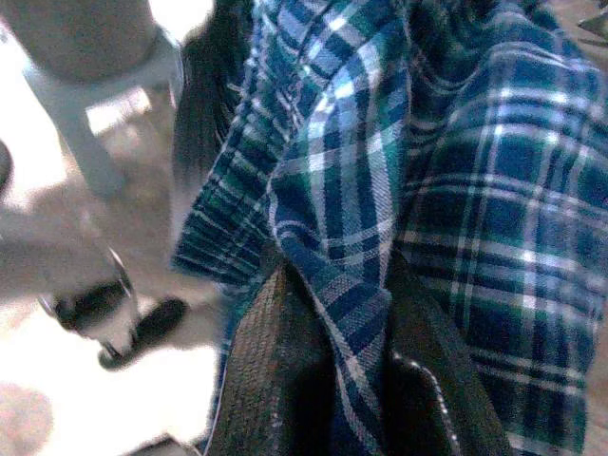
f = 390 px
What's the distance to the surface at column 141, row 199 from the camera position?
A) 16.4 inches
B) 35.9 inches
C) 7.5 inches
D) 3.4 inches
B

In this image, which is closer: the surface at column 355, row 277 or the surface at column 590, row 252?
A) the surface at column 355, row 277
B) the surface at column 590, row 252
A

How far off is the surface at column 473, row 251 from whoever took this picture?
A) 3.5 inches
B) 1.2 inches
C) 5.9 inches
D) 2.1 inches
A

Compute the norm of the vector from the surface at column 537, row 227 to the surface at column 329, row 106.
A) 5.0 inches
B) 2.2 inches
C) 3.3 inches
D) 1.5 inches
B

What distance is the surface at column 537, row 227 from the camera at?
A) 15.8 inches
B) 5.8 inches
C) 9.6 inches
D) 3.5 inches
D

depth of the surface at column 442, row 264
A) 2.4 inches
B) 3.6 inches
B

Along the viewing direction, how far away is the surface at column 329, row 106?
A) 3.1 inches
B) 6.2 inches
C) 1.6 inches
A

